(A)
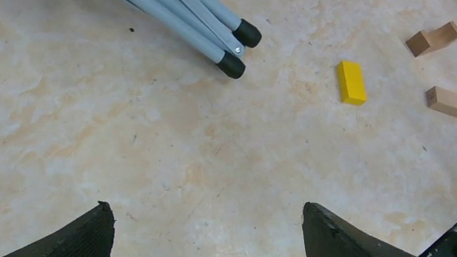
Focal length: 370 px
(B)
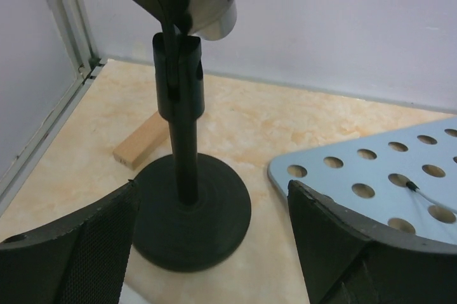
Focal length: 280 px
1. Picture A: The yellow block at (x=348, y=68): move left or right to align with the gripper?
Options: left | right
left
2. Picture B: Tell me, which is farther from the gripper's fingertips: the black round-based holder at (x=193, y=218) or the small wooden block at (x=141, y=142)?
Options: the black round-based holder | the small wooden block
the small wooden block
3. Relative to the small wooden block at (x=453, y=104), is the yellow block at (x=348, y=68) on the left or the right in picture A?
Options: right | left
left
